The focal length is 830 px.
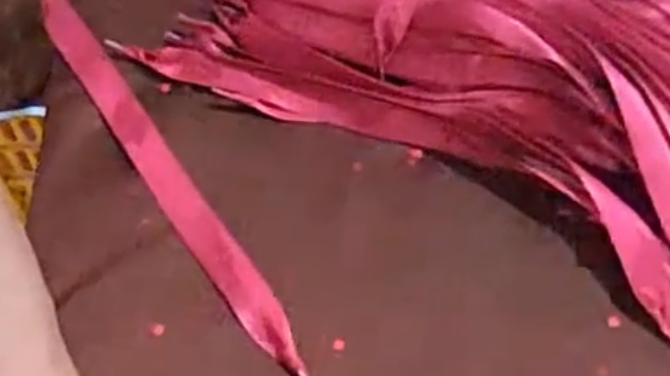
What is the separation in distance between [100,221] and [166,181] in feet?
0.121

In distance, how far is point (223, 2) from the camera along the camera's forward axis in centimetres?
45.7

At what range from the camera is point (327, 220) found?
41.4 centimetres

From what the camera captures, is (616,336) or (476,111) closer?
(616,336)

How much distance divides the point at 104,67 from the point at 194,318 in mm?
155

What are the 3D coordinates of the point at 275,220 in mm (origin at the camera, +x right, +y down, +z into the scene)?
(-30, 16, 417)

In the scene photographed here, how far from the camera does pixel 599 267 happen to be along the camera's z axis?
385 millimetres

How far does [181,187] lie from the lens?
1.336 feet

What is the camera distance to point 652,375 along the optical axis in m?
0.368

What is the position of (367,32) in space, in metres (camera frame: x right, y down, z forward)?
(0.017, -0.082, 0.437)

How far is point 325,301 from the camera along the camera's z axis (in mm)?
398

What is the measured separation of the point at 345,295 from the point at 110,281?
0.359 feet

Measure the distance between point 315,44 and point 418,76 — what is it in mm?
58

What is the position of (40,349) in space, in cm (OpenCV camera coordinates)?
(-10.2, 5.6, 29.0)

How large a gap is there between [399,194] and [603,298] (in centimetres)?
10.6

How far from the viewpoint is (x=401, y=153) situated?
424 millimetres

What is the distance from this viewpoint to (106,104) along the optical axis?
435 millimetres

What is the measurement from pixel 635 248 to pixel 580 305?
37 millimetres

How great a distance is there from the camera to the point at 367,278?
1.319ft

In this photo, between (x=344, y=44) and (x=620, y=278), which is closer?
(x=620, y=278)
